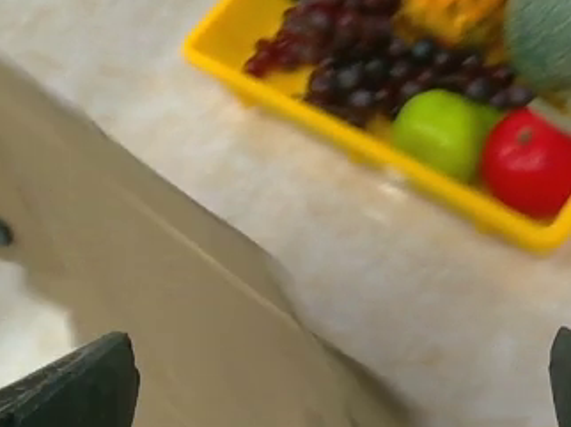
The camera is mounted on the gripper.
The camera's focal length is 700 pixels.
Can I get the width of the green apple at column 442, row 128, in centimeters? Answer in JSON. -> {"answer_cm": 6.5}
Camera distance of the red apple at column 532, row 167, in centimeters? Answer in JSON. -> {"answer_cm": 47.5}
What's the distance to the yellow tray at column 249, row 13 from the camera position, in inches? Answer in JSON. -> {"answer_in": 25.0}
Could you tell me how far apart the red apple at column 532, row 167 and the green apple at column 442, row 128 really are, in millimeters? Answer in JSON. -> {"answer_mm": 73}
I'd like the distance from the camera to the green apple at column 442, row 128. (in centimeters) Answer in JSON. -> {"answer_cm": 50.5}
